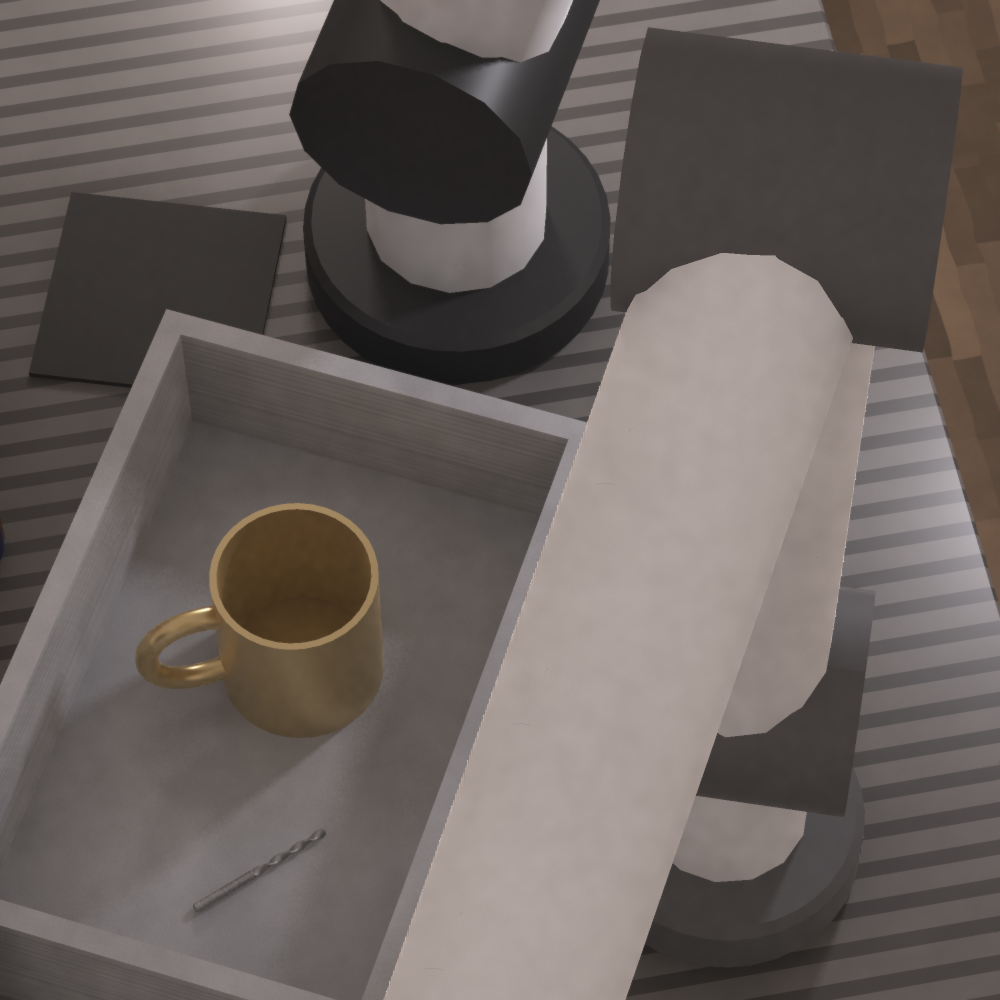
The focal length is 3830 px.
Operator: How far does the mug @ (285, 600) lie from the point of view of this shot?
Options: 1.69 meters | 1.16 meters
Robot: 1.69 meters
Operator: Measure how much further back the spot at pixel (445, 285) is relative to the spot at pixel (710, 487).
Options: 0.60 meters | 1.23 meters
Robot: 0.60 meters
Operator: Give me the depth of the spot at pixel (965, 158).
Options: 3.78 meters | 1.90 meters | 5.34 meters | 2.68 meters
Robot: 2.68 meters
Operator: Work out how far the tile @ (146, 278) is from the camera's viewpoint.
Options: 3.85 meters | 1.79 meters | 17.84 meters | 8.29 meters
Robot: 1.79 meters
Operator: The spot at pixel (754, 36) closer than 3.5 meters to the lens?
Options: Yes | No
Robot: Yes
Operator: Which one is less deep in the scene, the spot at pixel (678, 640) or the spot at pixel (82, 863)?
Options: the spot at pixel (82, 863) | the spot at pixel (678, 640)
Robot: the spot at pixel (678, 640)
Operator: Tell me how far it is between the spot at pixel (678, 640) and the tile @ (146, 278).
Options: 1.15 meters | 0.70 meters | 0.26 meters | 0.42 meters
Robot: 0.70 meters
